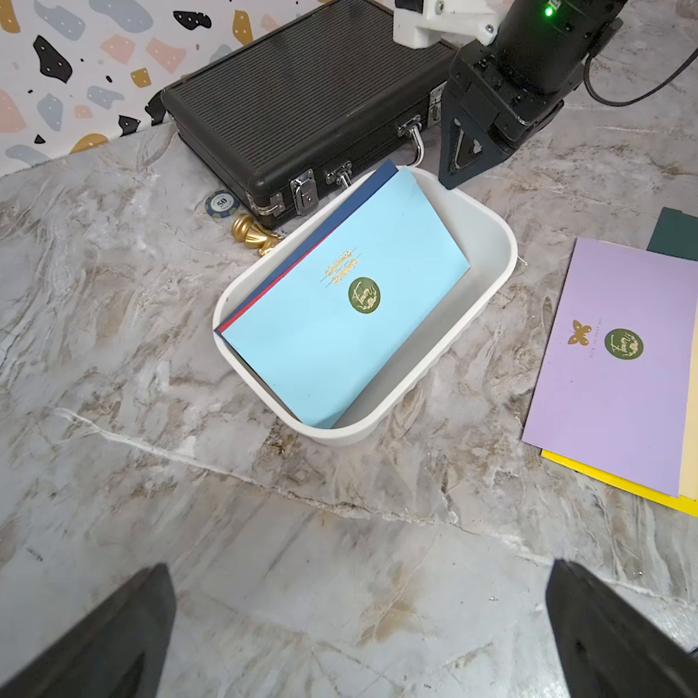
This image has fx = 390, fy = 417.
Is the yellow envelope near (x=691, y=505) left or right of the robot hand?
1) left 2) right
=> 2
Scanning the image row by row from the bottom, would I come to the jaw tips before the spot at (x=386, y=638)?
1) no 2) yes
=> 1
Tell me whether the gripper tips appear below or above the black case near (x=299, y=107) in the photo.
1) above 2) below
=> 2
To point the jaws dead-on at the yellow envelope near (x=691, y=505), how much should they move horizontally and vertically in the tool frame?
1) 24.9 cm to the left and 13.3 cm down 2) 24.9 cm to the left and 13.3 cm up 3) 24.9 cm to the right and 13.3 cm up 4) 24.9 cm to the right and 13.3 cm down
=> 4
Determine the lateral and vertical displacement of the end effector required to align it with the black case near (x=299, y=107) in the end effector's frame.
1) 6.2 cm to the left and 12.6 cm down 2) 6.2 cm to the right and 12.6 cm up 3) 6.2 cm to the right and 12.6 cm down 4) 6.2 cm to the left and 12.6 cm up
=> 4
